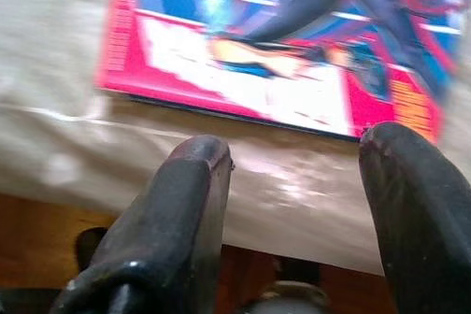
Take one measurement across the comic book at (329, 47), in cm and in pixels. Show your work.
Real span ≈ 22.5 cm
Endpoints: (106, 40), (455, 52)
Apparent span = √((455 − 106)² + (52 − 40)²) = 349 px
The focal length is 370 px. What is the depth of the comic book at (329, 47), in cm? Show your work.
Distance from the camera = focal length × real span / apparent span = 370 × 22.5 / 349 = 23.9 cm
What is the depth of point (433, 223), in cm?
6.2
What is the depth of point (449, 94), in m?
0.240
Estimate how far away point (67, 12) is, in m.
0.248
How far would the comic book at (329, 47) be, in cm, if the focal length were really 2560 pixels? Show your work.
Distance from the camera = focal length × real span / apparent span = 2560 × 22.5 / 349 = 165.0 cm
